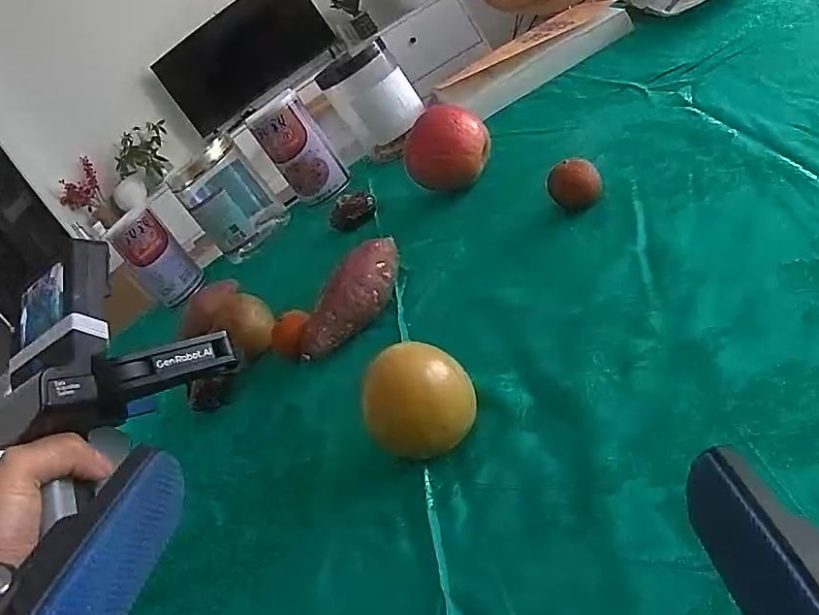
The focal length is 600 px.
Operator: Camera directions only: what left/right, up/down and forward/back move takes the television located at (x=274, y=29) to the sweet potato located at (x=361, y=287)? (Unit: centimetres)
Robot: Right by 74.8 cm, down by 126.4 cm and back by 238.7 cm.
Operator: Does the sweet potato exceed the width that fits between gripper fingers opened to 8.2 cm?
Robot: No.
